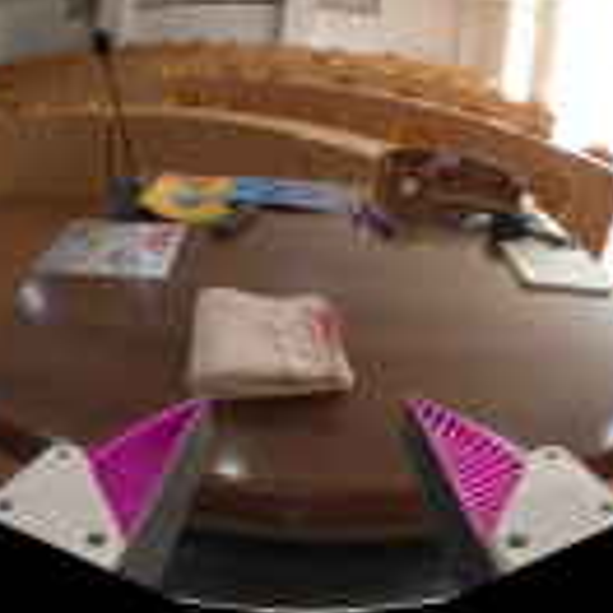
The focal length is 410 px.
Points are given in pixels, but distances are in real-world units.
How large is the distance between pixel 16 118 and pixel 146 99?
1440mm

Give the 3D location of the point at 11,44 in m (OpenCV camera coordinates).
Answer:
(-6.225, -5.080, 5.261)

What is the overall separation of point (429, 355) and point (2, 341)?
2.084ft

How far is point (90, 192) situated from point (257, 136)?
1.638m

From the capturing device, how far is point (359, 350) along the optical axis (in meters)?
0.564

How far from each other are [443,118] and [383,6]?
480.1 cm

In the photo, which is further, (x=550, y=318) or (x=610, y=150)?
(x=610, y=150)

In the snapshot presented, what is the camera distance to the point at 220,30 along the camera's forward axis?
19.912 ft

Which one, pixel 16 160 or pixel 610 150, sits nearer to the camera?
pixel 610 150

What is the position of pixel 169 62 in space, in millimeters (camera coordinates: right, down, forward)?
(-1854, -3161, 4458)

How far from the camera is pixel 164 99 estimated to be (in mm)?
3546

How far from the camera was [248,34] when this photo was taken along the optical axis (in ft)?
20.210

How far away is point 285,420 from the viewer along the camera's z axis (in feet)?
1.499

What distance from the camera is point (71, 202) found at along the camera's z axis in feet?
9.742

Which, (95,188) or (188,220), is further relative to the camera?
(95,188)

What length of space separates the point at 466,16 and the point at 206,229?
306.42 inches

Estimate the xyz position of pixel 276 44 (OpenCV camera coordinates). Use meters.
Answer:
(-0.572, -4.724, 6.270)

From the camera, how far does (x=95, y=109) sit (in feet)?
8.928

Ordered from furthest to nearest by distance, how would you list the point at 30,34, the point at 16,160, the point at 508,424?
1. the point at 30,34
2. the point at 16,160
3. the point at 508,424

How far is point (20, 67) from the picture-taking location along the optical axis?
4.427 meters

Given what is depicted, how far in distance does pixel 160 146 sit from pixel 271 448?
2.797 metres

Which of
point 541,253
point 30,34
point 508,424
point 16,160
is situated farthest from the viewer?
point 30,34

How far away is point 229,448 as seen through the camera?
0.418 m
